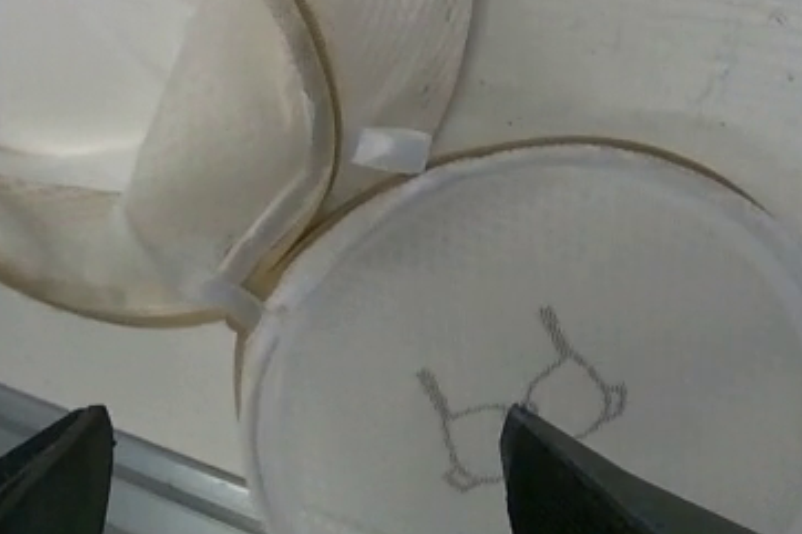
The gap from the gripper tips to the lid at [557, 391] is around 5.5 in.
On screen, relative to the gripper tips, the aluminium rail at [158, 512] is lower.
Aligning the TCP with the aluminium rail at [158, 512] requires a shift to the left.
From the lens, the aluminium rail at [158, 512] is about 14.1 in away.
